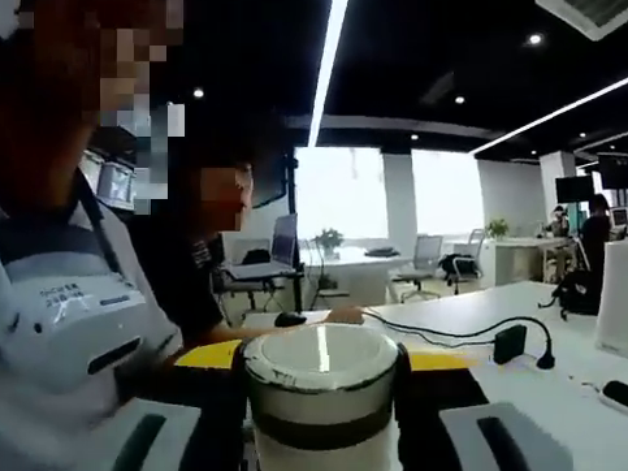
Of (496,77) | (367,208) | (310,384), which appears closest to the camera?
(310,384)

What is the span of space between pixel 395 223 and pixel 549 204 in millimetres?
3519

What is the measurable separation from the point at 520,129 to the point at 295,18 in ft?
13.71

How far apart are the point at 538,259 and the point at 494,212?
2176 mm

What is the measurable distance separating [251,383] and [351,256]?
9.082 ft

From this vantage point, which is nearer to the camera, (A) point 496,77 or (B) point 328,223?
(A) point 496,77

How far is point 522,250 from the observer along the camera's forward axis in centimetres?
292.0

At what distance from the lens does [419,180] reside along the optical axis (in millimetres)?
4956

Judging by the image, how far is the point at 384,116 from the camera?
4.13 meters

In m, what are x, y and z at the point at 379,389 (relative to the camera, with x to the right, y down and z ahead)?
(0.021, 0.051, 0.078)

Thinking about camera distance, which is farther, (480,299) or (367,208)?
(367,208)

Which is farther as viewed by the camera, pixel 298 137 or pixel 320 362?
pixel 298 137

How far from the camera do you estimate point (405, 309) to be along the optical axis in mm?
867

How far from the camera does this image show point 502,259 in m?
3.05

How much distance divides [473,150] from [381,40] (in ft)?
12.27

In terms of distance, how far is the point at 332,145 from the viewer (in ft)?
16.02

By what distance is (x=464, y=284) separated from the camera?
304.5 centimetres

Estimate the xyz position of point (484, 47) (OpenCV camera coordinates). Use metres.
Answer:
(1.895, -2.067, 2.067)

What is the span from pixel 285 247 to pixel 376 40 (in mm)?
2511

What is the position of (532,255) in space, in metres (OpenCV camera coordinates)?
(2.908, 0.305, 2.808)

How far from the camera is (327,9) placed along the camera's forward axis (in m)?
1.85

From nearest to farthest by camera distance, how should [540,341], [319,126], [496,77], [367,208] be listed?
[540,341], [496,77], [319,126], [367,208]

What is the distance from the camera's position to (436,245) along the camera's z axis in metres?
3.45
